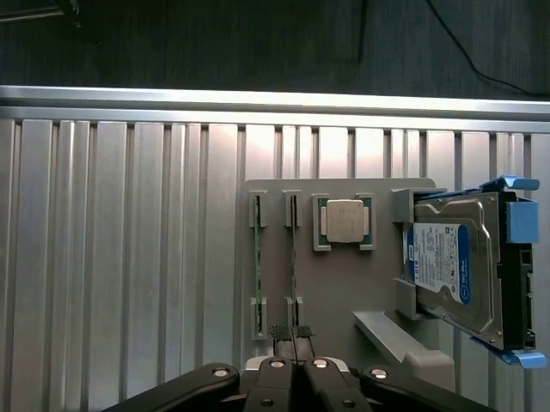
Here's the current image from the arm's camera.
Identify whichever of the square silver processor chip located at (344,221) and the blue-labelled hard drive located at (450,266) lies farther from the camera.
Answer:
The square silver processor chip.
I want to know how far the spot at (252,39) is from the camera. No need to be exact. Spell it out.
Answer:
One hundred twenty-four centimetres.
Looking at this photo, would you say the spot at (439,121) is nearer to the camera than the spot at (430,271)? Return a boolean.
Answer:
False
